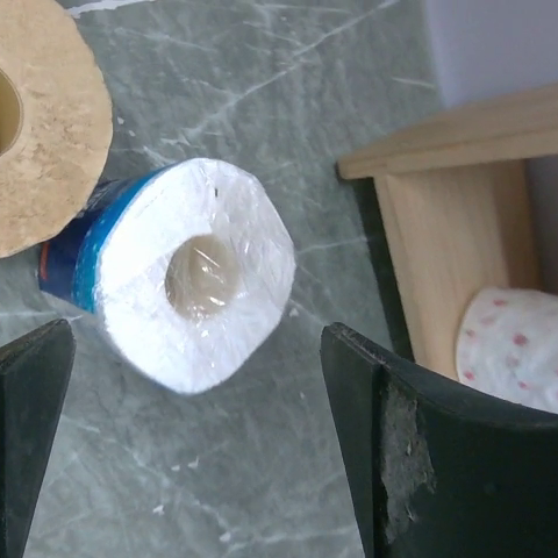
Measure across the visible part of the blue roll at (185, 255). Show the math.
Actual size ≈ 10.4 cm
Edges: (110, 345), (252, 176)
Size in pixels = √((252 − 110)² + (345 − 176)²) = 221 px
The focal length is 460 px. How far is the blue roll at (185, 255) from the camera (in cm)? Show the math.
Depth = focal length × actual size ÷ size in pixels = 460 × 10.4 ÷ 221 = 21.6 cm
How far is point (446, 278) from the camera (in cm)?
39.4
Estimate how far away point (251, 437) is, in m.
0.38
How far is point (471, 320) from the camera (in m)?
0.41
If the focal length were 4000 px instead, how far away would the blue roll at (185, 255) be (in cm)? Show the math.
Depth = focal length × actual size ÷ size in pixels = 4000 × 10.4 ÷ 221 = 188.2 cm
